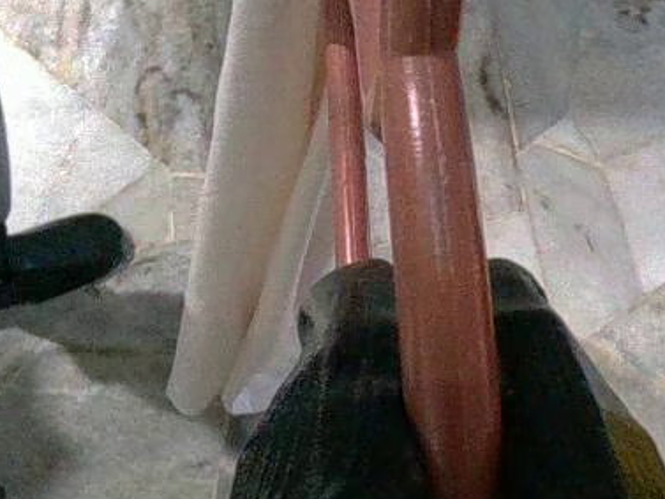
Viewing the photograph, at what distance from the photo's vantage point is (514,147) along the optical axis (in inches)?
34.01

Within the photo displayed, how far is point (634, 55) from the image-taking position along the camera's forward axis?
3.061 feet

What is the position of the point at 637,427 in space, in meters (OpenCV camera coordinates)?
(0.028, 0.016, 0.061)

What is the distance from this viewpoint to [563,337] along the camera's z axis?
0.068 metres

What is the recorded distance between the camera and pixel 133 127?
80.1 cm

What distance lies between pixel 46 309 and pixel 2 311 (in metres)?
0.039

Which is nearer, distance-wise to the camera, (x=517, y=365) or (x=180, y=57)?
(x=517, y=365)

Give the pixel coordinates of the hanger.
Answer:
(443, 212)

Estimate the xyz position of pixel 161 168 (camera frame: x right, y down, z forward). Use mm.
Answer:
(-180, -86, 790)

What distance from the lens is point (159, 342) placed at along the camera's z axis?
733 mm

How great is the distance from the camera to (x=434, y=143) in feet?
0.222

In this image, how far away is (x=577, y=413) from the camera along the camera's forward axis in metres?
0.060

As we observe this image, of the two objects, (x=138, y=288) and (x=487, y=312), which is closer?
(x=487, y=312)

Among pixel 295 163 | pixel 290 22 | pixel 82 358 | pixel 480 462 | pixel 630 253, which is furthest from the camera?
pixel 630 253

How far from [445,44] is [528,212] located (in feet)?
2.616

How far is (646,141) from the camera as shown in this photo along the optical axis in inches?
35.06

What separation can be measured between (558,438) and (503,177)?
0.819 metres

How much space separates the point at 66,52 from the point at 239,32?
73.2 cm
